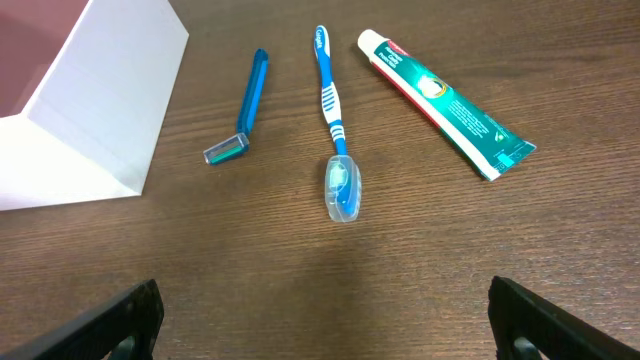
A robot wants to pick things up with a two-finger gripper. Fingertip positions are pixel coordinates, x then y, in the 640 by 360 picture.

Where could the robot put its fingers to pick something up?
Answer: [[401, 117], [448, 81]]

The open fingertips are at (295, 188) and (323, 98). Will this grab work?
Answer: No

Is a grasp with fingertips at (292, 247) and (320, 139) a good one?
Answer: No

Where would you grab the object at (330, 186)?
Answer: [[312, 192], [379, 192]]

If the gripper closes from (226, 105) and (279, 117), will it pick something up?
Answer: Yes

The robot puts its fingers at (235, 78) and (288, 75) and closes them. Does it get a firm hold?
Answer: Yes

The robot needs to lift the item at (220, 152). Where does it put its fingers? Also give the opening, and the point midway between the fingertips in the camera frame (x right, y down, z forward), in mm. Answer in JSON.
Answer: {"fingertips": [[234, 104], [273, 109]], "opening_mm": 36, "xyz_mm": [-51, -58, 262]}

